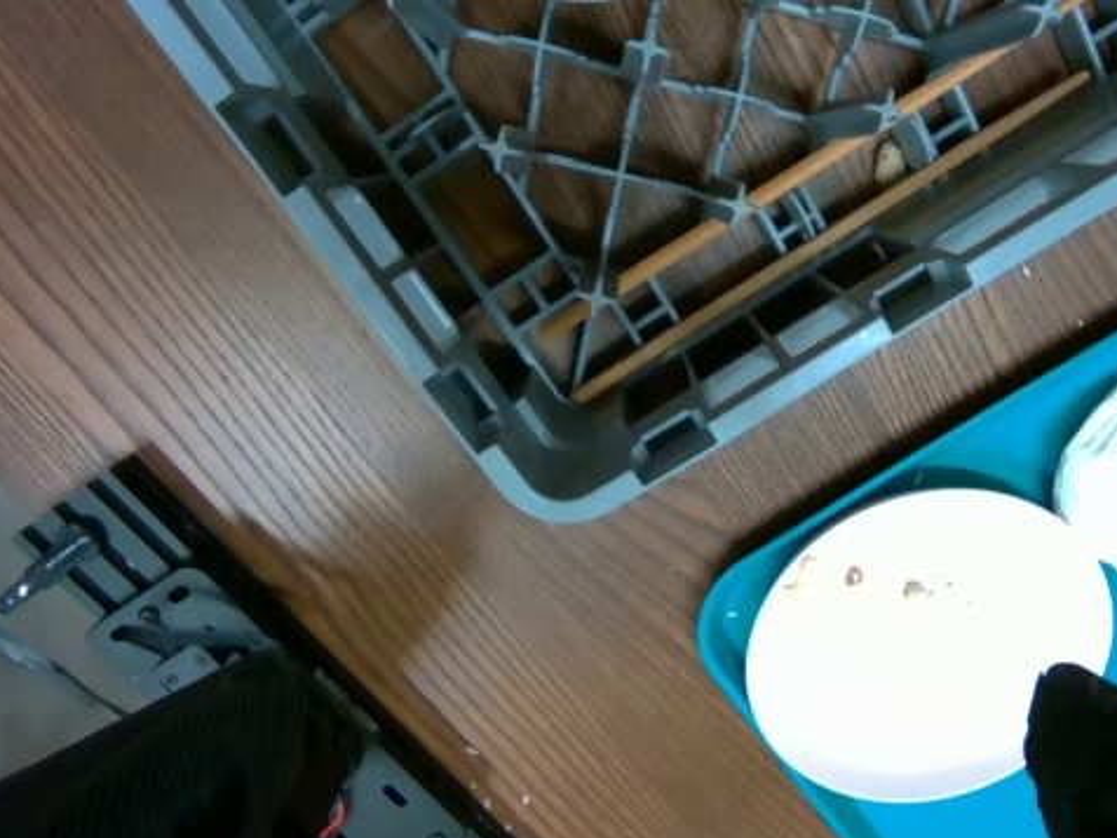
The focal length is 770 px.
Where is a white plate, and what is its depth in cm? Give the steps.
Location: (939, 597)
Edge pixels: (807, 777), (1040, 510)
Apparent size = √((1040 - 807)² + (777 - 510)²) = 354 px
Real size ≈ 18.5 cm
Depth = focal length × real size / apparent size = 770 × 18.5 / 354 = 40.2 cm
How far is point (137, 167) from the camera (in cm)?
30.7
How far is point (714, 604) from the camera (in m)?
0.381
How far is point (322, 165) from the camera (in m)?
0.241
